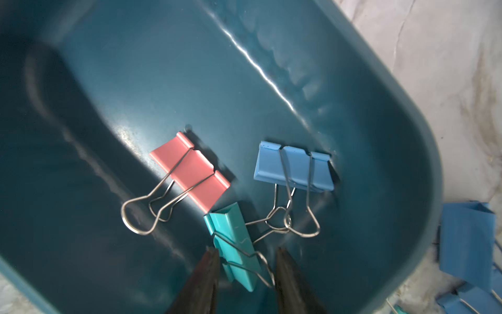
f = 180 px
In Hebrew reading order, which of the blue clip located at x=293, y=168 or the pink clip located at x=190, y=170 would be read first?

the blue clip

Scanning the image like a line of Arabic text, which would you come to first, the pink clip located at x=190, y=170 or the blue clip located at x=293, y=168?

the blue clip

